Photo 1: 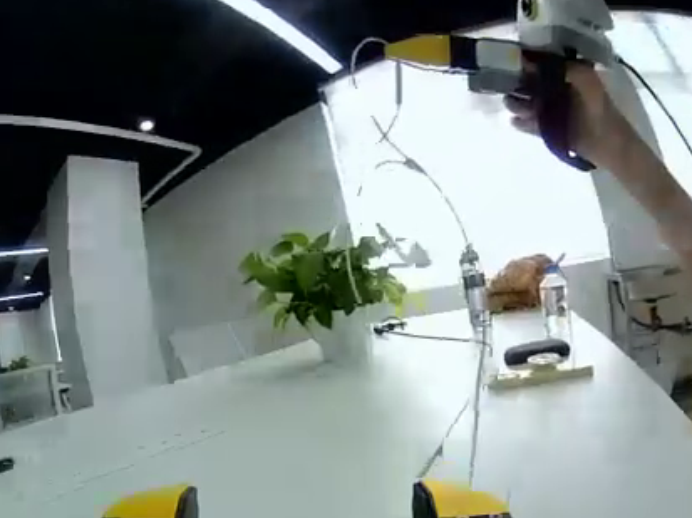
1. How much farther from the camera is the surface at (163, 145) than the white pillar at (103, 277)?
44 cm
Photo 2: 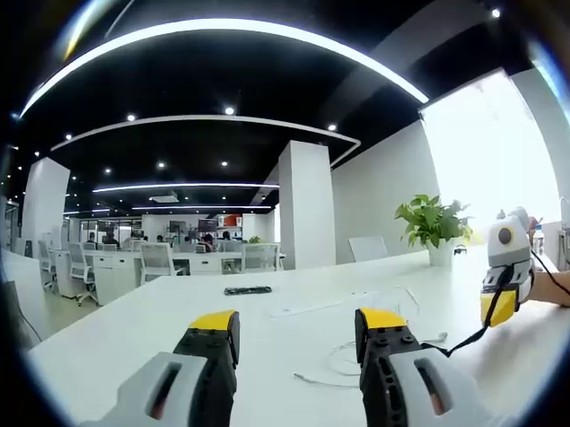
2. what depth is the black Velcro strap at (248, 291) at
51 cm
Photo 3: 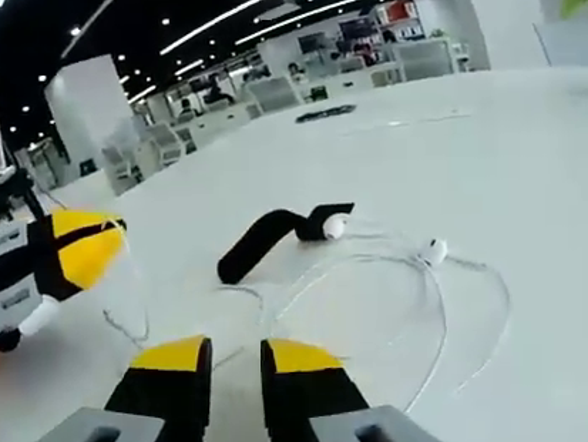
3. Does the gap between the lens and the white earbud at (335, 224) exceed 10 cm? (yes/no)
yes
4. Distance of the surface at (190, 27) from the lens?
426 cm
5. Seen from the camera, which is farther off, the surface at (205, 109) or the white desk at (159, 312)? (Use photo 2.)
the surface at (205, 109)
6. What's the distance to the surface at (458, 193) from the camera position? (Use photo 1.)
227 cm
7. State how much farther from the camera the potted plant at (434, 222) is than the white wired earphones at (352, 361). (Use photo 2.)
47 cm
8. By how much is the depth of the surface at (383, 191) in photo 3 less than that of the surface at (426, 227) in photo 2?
43 cm
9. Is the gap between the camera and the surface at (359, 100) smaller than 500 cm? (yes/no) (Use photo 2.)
yes
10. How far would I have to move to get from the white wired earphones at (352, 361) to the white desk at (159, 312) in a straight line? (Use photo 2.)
36 cm
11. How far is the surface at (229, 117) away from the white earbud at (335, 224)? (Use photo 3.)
279 cm
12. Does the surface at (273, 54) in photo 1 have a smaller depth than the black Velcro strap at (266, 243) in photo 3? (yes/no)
no
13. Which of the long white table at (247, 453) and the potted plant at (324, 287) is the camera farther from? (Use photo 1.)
the potted plant
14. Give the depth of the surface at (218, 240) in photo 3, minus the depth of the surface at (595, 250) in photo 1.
-160 cm
